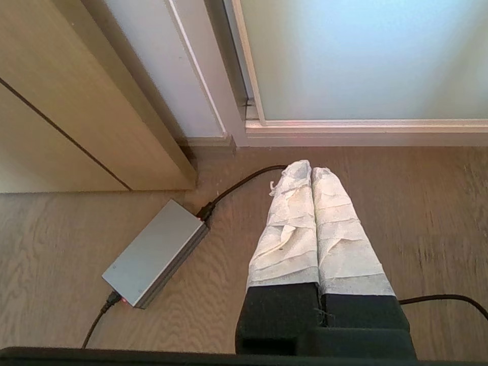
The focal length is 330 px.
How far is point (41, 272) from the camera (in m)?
0.733
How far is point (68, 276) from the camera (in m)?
0.723
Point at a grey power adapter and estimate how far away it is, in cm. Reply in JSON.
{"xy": [154, 254], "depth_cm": 65.9}
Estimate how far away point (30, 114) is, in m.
0.497
